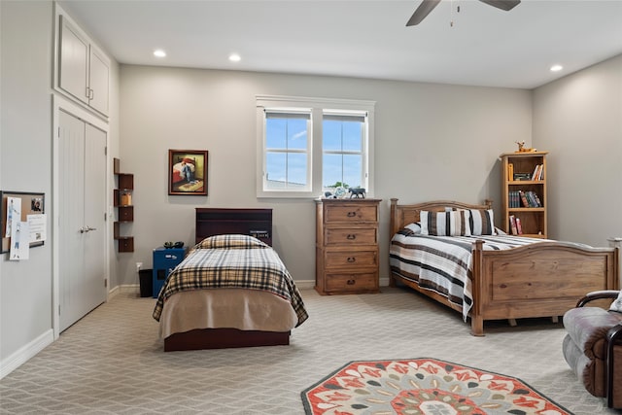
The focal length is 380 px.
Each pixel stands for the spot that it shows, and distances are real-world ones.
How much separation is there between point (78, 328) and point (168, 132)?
8.60 ft

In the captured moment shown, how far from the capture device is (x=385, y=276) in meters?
5.52

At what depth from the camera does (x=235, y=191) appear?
204 inches

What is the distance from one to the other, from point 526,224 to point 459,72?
2.48 m

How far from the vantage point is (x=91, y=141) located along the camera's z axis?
407cm

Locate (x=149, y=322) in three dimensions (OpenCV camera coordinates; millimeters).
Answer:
(-1561, 1106, 3695)

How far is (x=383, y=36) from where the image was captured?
411 cm

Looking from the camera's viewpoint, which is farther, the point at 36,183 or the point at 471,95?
the point at 471,95

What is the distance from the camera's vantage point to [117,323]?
12.0 ft

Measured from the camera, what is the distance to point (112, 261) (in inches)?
186

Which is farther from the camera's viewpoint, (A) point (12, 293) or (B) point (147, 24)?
(B) point (147, 24)

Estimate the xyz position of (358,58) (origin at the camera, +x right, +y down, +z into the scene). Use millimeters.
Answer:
(584, -1843, 4750)

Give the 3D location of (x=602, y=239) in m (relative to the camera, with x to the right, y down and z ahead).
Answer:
(3.64, 0.40, 4.79)

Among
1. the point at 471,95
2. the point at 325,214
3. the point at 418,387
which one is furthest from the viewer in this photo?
the point at 471,95

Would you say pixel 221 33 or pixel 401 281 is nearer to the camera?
pixel 221 33

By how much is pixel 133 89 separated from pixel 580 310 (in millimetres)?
5247

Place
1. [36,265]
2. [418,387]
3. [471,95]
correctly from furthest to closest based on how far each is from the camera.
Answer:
[471,95], [36,265], [418,387]

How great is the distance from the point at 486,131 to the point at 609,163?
1.63m

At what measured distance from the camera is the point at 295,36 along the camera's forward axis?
4109 mm

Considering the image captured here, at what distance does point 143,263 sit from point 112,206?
85cm

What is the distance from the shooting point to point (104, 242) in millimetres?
4441

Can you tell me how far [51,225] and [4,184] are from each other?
0.71m

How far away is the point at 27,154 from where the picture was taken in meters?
2.85
